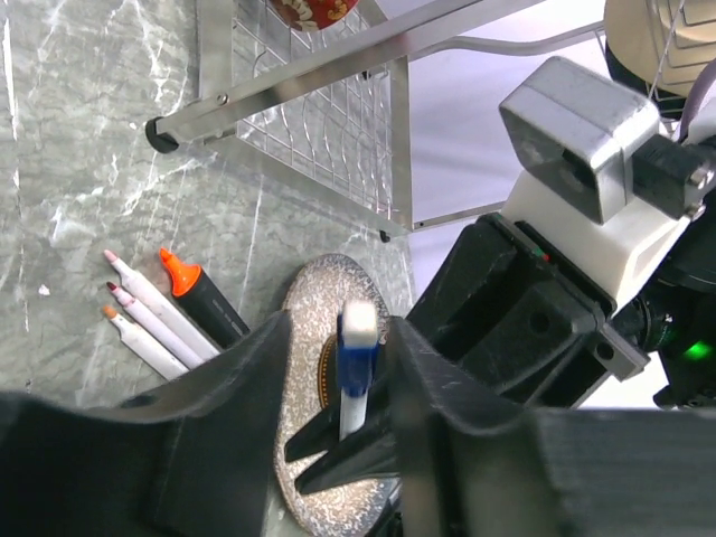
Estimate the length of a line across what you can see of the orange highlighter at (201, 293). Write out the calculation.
Real size: about 2.5 cm
Endpoints: (182, 308), (213, 284)
Apparent size = sqrt((213 - 182)^2 + (308 - 284)^2) = 39 px
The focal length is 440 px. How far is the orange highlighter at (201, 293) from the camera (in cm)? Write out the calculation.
Distance from the camera = focal length * real size / apparent size = 440 * 2.5 / 39 = 28.2 cm
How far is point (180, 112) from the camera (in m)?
0.279
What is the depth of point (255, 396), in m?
0.096
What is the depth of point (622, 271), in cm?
14.0
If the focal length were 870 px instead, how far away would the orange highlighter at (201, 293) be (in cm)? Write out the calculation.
Distance from the camera = focal length * real size / apparent size = 870 * 2.5 / 39 = 55.8 cm
